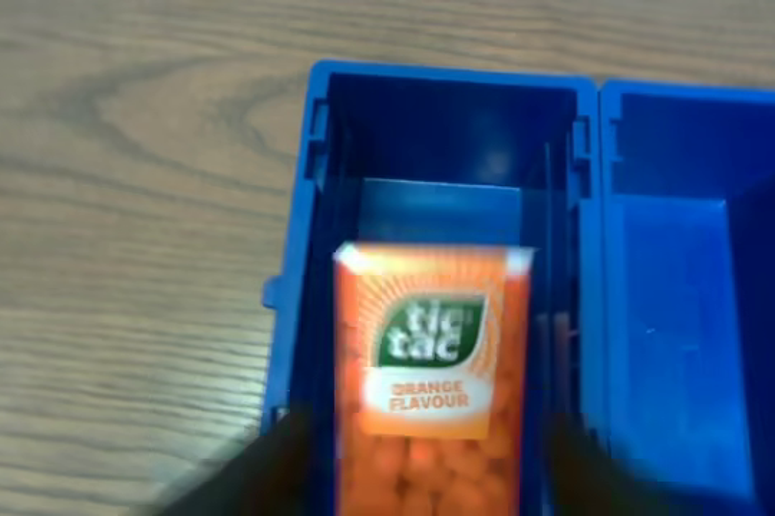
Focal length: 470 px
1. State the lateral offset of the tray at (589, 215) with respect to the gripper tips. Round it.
right by 5 centimetres
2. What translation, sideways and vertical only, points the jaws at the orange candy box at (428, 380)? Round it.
right by 0 centimetres / up by 2 centimetres
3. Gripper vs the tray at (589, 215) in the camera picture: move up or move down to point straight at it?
up
